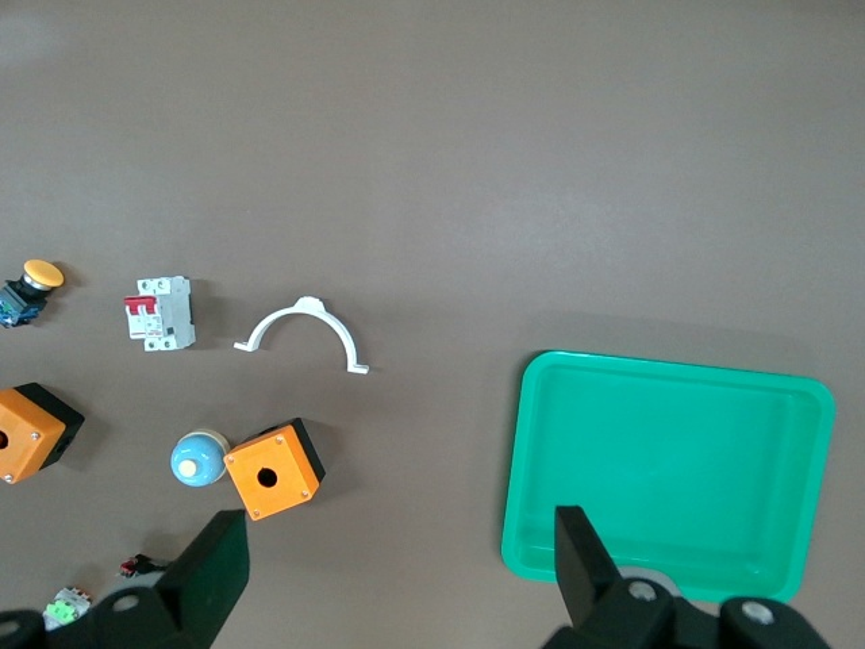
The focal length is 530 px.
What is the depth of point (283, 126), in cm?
56.8
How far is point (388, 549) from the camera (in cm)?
62.0
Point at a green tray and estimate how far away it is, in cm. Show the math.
Position in the image: (692, 465)
Edge pixels: (512, 458), (818, 497)
Size in pixels = sqrt((818 - 512)^2 + (497 - 458)^2) = 308 px
Real size: about 33.0 cm
Depth = focal length * real size / size in pixels = 530 * 33.0 / 308 = 56.8 cm
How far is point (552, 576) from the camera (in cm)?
58.5
